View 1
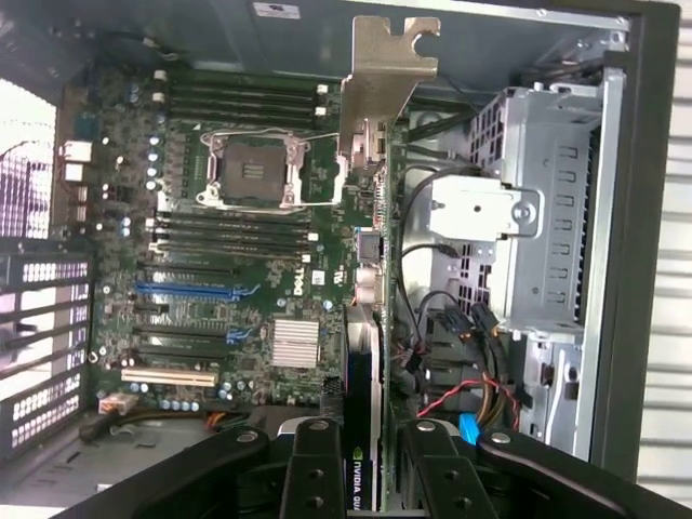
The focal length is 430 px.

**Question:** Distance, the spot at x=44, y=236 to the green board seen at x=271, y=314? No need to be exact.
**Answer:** 0.20 meters

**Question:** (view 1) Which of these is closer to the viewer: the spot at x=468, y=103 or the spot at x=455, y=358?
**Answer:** The spot at x=455, y=358

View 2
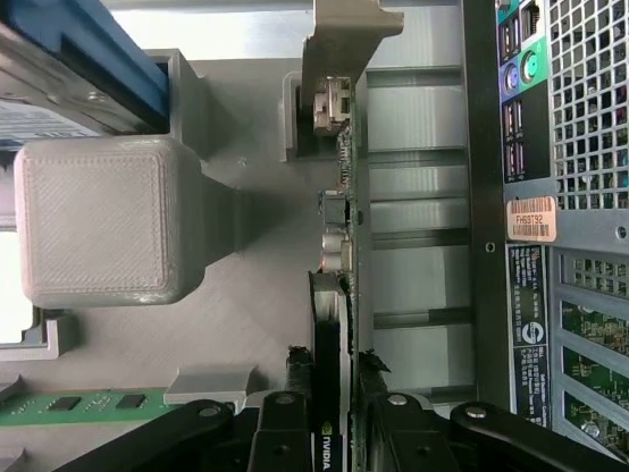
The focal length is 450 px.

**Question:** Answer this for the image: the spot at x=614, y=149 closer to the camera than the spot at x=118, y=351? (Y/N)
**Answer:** Y

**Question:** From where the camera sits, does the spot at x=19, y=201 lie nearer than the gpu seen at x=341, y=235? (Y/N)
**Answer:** Y

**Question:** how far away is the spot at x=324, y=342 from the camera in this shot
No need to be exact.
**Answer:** 0.14 meters

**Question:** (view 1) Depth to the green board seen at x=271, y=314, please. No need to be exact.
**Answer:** 0.40 meters

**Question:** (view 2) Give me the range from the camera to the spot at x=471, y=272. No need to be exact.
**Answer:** 0.21 meters

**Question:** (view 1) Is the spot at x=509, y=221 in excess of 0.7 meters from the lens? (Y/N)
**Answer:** N

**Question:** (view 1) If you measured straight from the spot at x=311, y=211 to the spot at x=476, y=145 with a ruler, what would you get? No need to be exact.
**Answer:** 0.17 meters

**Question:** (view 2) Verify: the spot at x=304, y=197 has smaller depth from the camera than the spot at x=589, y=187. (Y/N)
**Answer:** N

